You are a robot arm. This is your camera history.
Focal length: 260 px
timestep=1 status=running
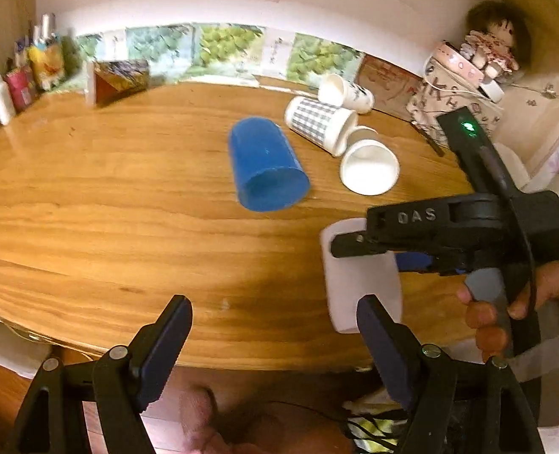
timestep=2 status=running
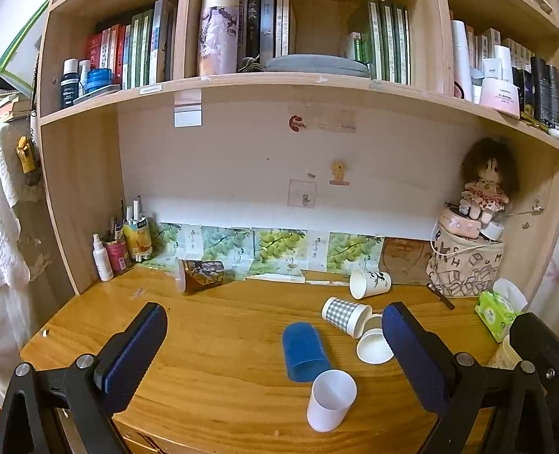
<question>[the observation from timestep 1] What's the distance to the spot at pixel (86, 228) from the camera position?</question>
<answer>21.1 cm</answer>
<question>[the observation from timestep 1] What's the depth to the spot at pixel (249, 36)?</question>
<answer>42.5 cm</answer>
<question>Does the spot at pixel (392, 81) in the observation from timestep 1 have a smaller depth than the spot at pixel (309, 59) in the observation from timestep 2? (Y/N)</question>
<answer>N</answer>
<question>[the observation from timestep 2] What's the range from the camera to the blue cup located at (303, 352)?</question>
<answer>37.3 cm</answer>
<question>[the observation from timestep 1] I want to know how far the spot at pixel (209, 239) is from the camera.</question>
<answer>23.8 cm</answer>
